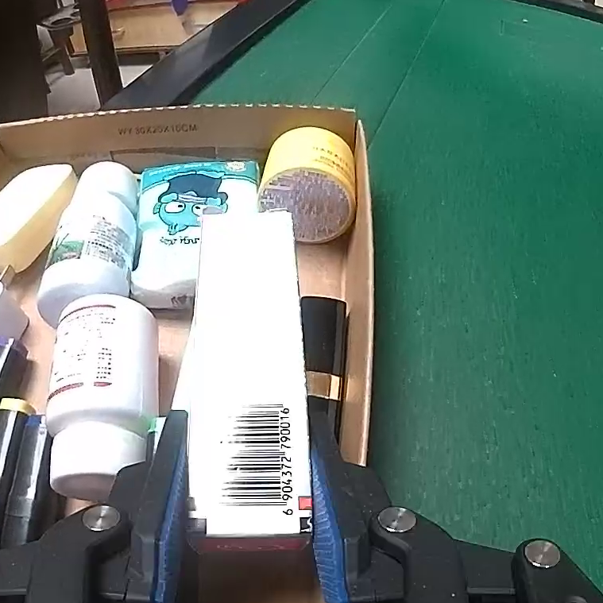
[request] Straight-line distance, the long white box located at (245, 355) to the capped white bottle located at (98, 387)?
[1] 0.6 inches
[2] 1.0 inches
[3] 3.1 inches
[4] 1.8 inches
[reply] [4]
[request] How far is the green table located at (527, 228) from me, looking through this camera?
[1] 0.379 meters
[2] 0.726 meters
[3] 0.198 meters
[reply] [3]
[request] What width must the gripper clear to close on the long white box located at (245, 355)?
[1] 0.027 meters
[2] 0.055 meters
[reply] [1]
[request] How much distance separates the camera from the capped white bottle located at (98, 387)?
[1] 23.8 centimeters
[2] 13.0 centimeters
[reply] [2]
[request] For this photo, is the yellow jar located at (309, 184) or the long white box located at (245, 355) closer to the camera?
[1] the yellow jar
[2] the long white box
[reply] [2]
